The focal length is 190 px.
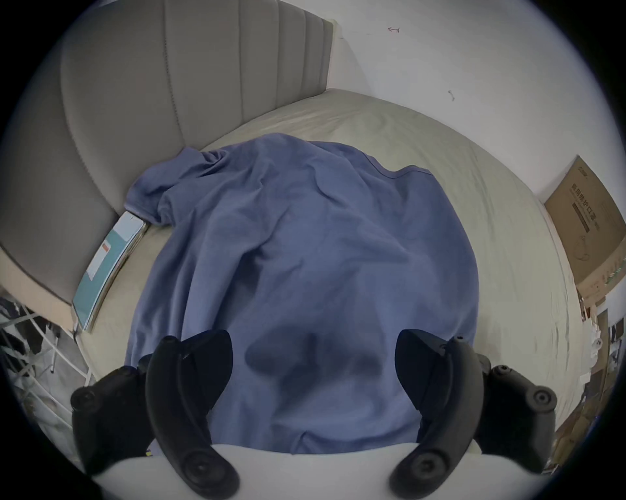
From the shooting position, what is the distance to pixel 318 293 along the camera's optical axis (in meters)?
0.155

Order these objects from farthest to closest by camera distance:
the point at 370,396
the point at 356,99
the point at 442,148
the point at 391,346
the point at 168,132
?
the point at 356,99, the point at 442,148, the point at 168,132, the point at 391,346, the point at 370,396

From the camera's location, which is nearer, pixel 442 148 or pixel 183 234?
pixel 183 234

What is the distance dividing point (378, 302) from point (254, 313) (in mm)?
106

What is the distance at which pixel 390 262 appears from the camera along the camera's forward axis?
173 mm

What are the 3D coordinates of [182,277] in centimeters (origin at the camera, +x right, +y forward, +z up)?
(-12.1, 14.4, -2.5)

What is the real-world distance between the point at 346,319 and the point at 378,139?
353mm

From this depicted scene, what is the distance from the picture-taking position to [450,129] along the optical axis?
22.41 inches

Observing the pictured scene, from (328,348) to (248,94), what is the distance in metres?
0.479

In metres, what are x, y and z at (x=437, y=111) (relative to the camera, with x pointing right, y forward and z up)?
(0.583, 0.578, 0.658)

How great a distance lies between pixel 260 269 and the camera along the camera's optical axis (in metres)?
0.161

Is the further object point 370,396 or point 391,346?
point 391,346

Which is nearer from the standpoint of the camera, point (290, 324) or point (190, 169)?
point (290, 324)

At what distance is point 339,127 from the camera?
1.097ft

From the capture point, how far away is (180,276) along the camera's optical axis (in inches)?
5.65

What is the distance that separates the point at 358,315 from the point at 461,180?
1.194ft

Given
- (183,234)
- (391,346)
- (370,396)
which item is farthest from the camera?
(183,234)

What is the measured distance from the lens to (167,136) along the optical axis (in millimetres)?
190

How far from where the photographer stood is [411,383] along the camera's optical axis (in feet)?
0.241

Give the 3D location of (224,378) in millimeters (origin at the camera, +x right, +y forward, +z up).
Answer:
(-50, 81, -72)

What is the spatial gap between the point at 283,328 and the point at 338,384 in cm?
6.1

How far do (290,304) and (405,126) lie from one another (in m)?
0.558

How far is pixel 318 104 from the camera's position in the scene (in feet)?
1.460
